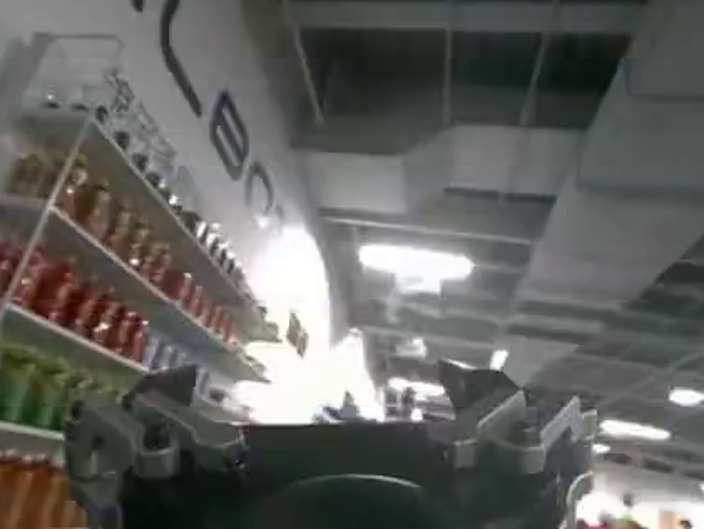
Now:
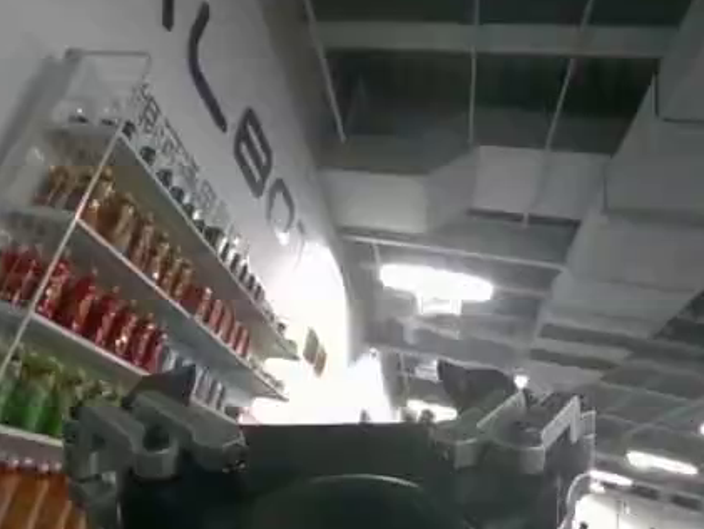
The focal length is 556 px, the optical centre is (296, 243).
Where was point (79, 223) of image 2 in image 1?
[53, 211]
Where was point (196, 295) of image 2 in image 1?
[176, 280]
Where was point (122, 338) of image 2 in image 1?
[102, 326]
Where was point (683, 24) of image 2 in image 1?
[651, 0]
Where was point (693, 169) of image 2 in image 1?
[663, 144]
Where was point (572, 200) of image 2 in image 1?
[547, 176]
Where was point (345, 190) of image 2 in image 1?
[324, 171]
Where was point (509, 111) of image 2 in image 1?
[484, 89]
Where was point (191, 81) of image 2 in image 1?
[164, 63]
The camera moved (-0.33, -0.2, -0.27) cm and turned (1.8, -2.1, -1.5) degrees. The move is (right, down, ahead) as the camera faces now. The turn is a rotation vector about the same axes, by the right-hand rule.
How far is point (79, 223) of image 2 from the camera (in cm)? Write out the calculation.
Same point in image 1: (53, 211)
Lens distortion: small
Without the rotation = (53, 211) rotated by (-1.8, 2.1, 1.5) degrees = (78, 223)
Disparity in x = 78 − 79 = -1 px, too small to triangulate
Depth ≈ 166.4 cm
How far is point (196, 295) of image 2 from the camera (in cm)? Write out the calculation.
Same point in image 1: (176, 280)
Lens distortion: small
Without the rotation = (176, 280) rotated by (-1.8, 2.1, 1.5) degrees = (196, 294)
Disparity in y = 294 − 295 = -1 px, too small to triangulate
Depth ≈ 263.7 cm
